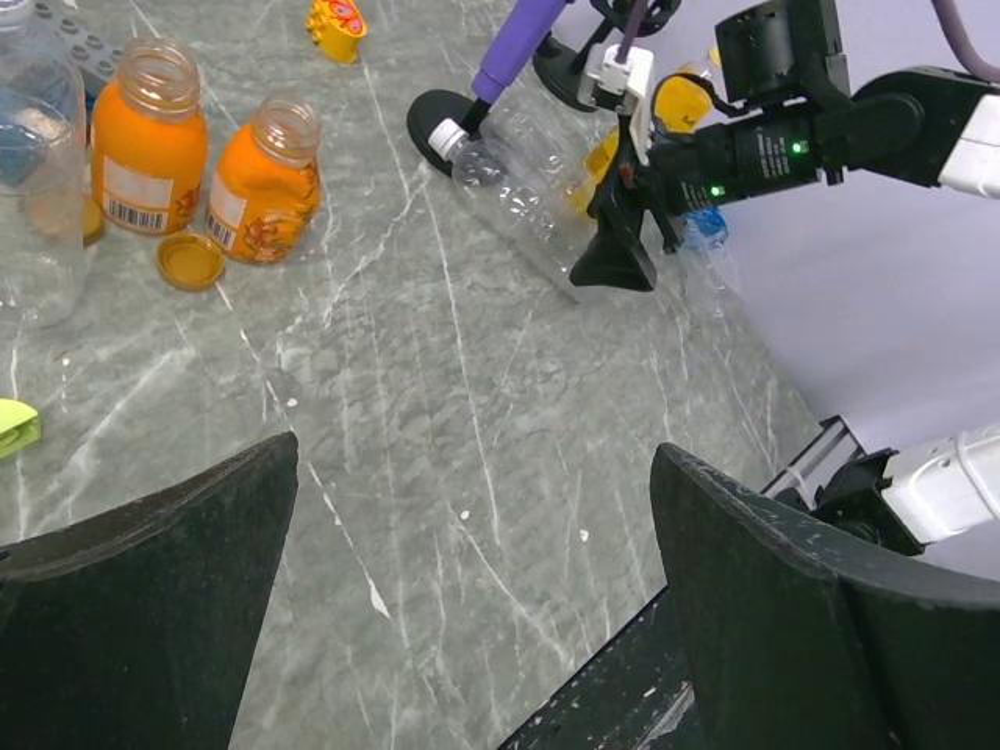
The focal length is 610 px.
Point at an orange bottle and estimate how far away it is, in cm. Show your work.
Position in the image: (149, 141)
Edge pixels: (150, 41), (150, 235)
Size in the image = 235 - 41 = 194 px
True size ≈ 11.8 cm
Depth = focal length × true size / size in the image = 610 × 11.8 / 194 = 37.1 cm
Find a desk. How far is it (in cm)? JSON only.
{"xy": [467, 407], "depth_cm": 48.1}
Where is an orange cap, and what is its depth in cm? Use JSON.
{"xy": [191, 261], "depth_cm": 41.0}
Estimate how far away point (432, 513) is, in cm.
42.4
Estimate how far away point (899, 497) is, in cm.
45.2
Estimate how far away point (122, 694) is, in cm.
8.1
